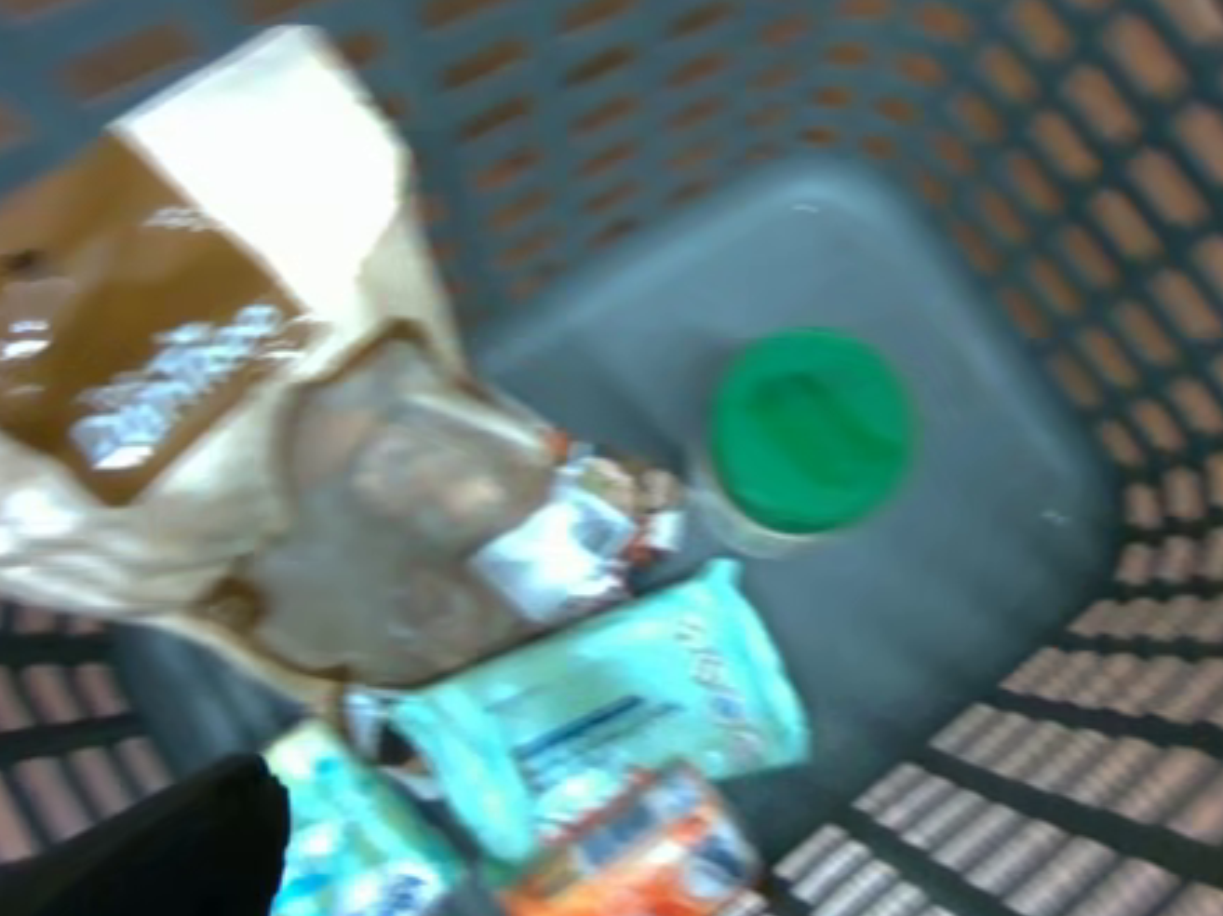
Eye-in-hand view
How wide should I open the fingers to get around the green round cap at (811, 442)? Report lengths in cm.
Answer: roughly 6.6 centimeters
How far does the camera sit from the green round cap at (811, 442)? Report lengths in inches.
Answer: roughly 11.5 inches
